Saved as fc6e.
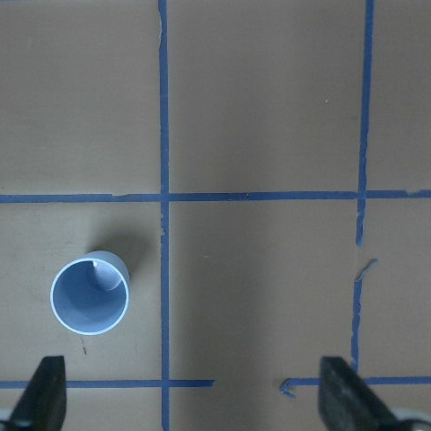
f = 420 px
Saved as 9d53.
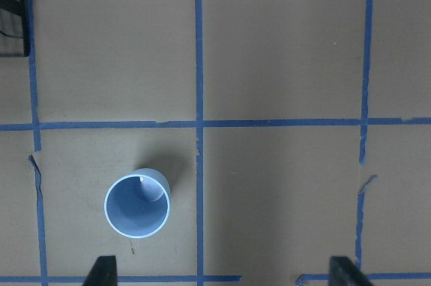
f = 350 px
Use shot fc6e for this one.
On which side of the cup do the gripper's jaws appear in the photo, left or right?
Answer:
right
